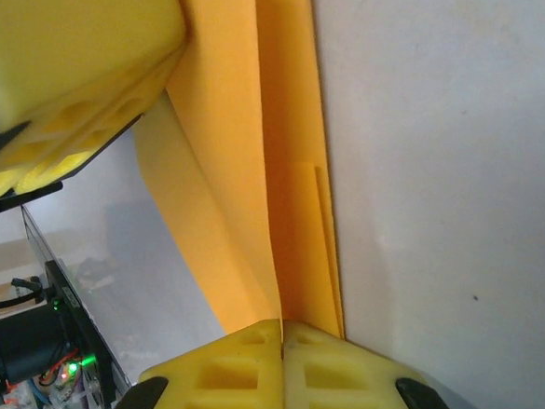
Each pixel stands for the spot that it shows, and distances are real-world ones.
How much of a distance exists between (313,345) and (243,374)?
0.051 feet

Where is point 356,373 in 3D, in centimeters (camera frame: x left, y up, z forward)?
(-1.6, -3.3, 7.0)

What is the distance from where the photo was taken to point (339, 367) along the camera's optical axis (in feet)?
0.235

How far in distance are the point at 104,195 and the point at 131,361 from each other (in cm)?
11.5

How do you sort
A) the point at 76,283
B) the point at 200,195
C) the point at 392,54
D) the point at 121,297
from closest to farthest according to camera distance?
1. the point at 392,54
2. the point at 200,195
3. the point at 121,297
4. the point at 76,283

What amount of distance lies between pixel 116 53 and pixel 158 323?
148mm

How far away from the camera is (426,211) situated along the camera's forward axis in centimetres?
6.1

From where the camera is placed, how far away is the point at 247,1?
0.231 ft

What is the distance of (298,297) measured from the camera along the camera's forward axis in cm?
8.8

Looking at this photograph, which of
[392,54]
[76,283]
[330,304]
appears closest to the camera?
[392,54]

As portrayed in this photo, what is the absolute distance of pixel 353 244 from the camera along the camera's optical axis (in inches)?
2.92

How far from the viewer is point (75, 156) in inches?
3.90

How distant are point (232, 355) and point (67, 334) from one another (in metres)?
0.347

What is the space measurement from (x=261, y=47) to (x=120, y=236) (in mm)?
157

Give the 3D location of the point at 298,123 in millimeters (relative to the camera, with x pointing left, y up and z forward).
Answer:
(-5, 16, 75)

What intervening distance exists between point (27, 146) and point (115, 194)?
0.127 metres

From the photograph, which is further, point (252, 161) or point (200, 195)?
point (200, 195)

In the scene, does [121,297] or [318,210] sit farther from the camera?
[121,297]

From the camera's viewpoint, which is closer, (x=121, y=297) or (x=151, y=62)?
(x=151, y=62)

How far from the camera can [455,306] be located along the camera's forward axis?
6.0 centimetres

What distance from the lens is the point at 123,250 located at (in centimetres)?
20.2

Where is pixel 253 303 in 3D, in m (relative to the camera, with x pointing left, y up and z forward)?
(0.005, -0.029, 0.106)

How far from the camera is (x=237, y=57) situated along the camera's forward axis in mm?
75
